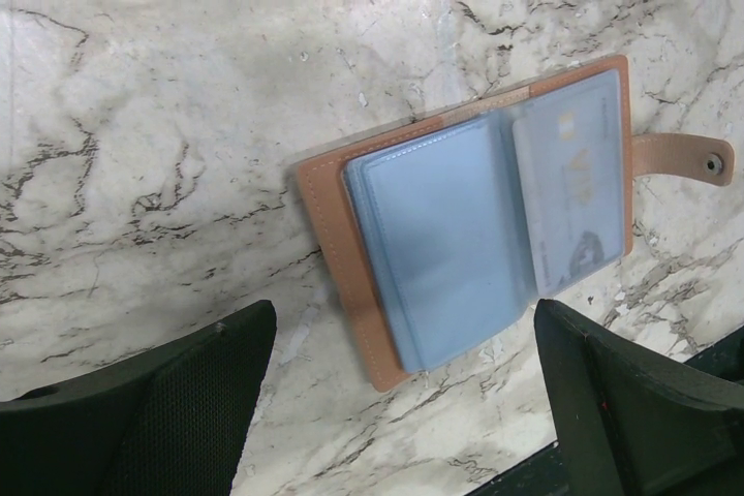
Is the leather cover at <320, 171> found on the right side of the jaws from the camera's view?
no

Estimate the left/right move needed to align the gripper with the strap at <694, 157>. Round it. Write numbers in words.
thirteen centimetres right

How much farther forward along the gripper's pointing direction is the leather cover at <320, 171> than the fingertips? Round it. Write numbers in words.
four centimetres

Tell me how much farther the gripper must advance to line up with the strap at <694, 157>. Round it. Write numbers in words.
eight centimetres

